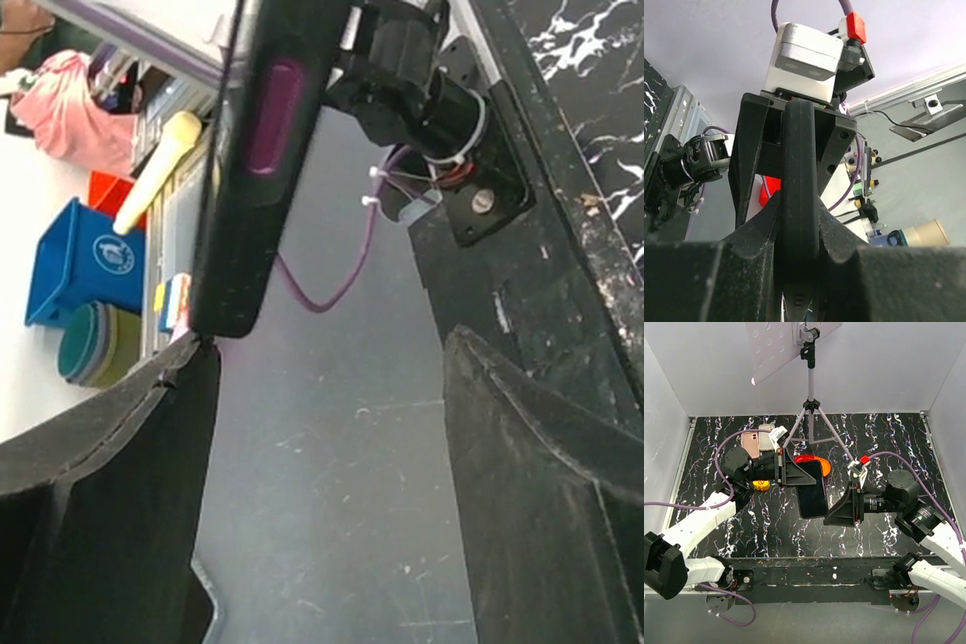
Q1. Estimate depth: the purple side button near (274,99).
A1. 91 millimetres.

